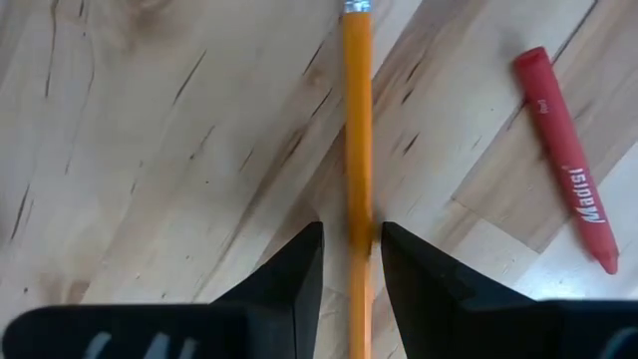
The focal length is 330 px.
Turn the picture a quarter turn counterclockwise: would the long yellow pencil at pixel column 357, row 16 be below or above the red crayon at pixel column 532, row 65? below
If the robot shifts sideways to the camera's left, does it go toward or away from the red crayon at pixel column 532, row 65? away from
